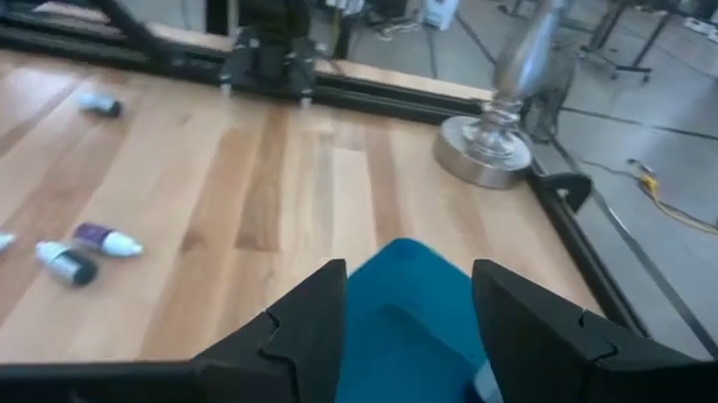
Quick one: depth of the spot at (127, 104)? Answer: 48.8 centimeters.
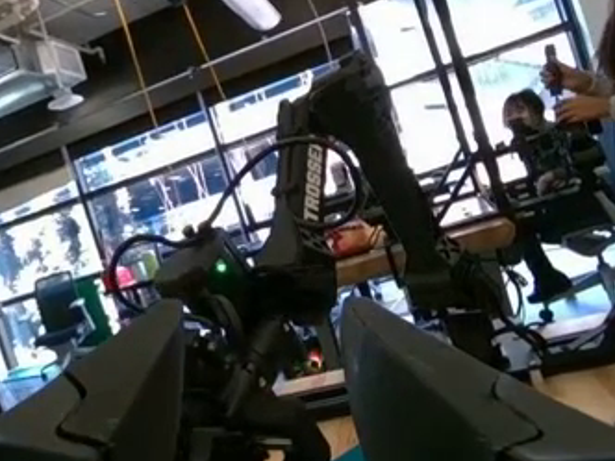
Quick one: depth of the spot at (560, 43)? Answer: 411.6 centimeters.
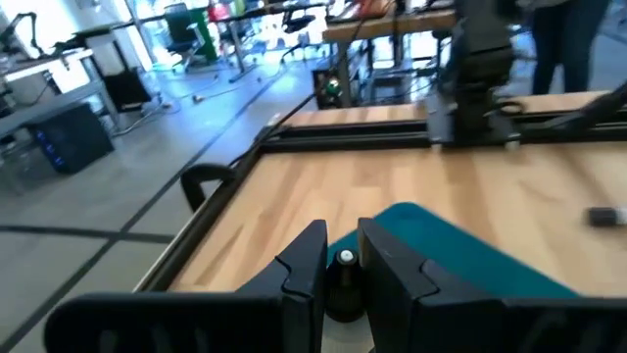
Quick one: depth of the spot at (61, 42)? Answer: 317.5 centimeters.
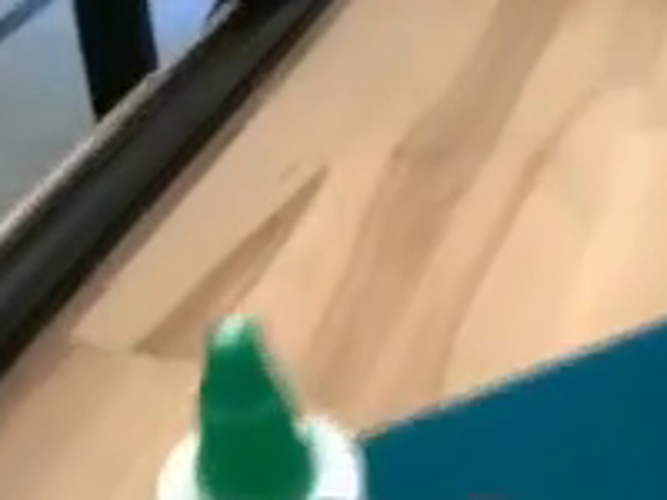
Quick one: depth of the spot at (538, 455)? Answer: 19.5 centimeters.
